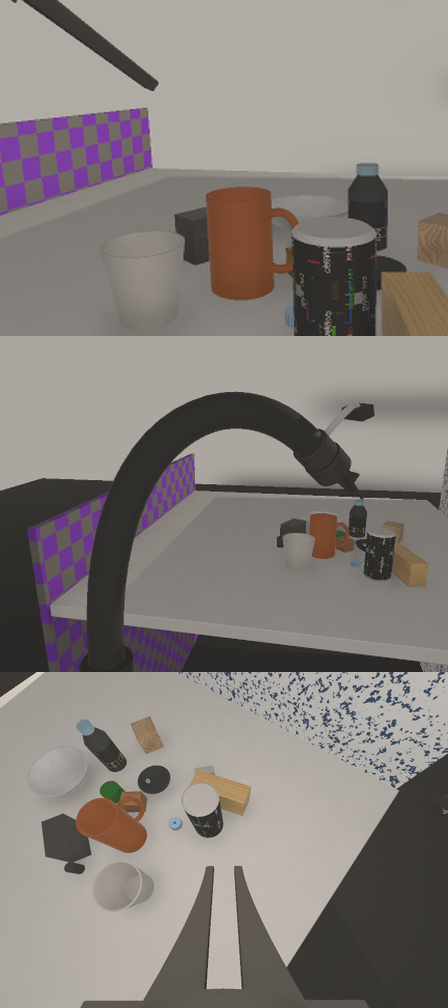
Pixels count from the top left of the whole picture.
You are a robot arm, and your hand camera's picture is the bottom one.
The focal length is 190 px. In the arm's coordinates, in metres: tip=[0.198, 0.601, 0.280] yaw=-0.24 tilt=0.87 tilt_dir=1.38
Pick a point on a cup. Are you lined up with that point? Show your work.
Cup: pixel (121, 886)
Spot straight below the gripper: (230, 886)
Offset right in the picture ≈ -0.224 m
Offset up in the picture ≈ 0.001 m
Picture right, in the arm's axes = (cos(yaw), sin(yaw)) = (cos(-0.24), sin(-0.24)) = (0.971, -0.238)
Picture up, in the arm's axes = (-sin(yaw), cos(yaw)) = (0.238, 0.971)
Move = offset right × picture right + offset up × picture up = -0.224 × (0.971, -0.238) + 0.001 × (0.238, 0.971) = (-0.217, 0.054) m
Goal = tip + move = (0.198, 0.601) + (-0.217, 0.054) = (-0.019, 0.655) m
Distance to move = √((-0.217)² + 0.054²) = 0.224 m
Lined up (within 0.02 m)? 0.224 ≥ 0.02, so no
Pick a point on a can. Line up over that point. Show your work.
Can: pixel (203, 809)
Spot straight below the gripper: (230, 886)
Offset right in the picture ≈ -0.041 m
Offset up in the picture ≈ 0.118 m
Picture right, in the arm's axes = (cos(yaw), sin(yaw)) = (cos(-0.24), sin(-0.24)) = (0.971, -0.238)
Picture up, in the arm's axes = (-sin(yaw), cos(yaw)) = (0.238, 0.971)
Move = offset right × picture right + offset up × picture up = -0.041 × (0.971, -0.238) + 0.118 × (0.238, 0.971) = (-0.012, 0.124) m
Goal = tip + move = (0.198, 0.601) + (-0.012, 0.124) = (0.186, 0.725) m
Distance to move = √((-0.012)² + 0.124²) = 0.125 m
Lined up before moving (within 0.02 m)? 0.125 ≥ 0.02, so no
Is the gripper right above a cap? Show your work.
Cap: pixel (74, 868)
Spot straight below the gripper: (230, 886)
Offset right in the picture ≈ -0.326 m
Offset up in the picture ≈ 0.038 m
Picture right, in the arm's axes = (cos(yaw), sin(yaw)) = (cos(-0.24), sin(-0.24)) = (0.971, -0.238)
Picture up, in the arm's axes = (-sin(yaw), cos(yaw)) = (0.238, 0.971)
Move = offset right × picture right + offset up × picture up = -0.326 × (0.971, -0.238) + 0.038 × (0.238, 0.971) = (-0.308, 0.114) m
Goal = tip + move = (0.198, 0.601) + (-0.308, 0.114) = (-0.110, 0.715) m
Distance to move = √((-0.308)² + 0.114²) = 0.328 m
Lined up (within 0.02 m)? 0.328 ≥ 0.02, so no
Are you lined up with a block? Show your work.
Block: pixel (227, 791)
Spot straight below the gripper: (230, 886)
Offset right in the picture ≈ -0.004 m
Offset up in the picture ≈ 0.189 m
Picture right, in the arm's axes = (cos(yaw), sin(yaw)) = (cos(-0.24), sin(-0.24)) = (0.971, -0.238)
Picture up, in the arm's axes = (-sin(yaw), cos(yaw)) = (0.238, 0.971)
Move = offset right × picture right + offset up × picture up = -0.004 × (0.971, -0.238) + 0.189 × (0.238, 0.971) = (0.041, 0.184) m
Goal = tip + move = (0.198, 0.601) + (0.041, 0.184) = (0.239, 0.785) m
Distance to move = √(0.041² + 0.184²) = 0.189 m
Lined up (within 0.02 m)? 0.189 ≥ 0.02, so no
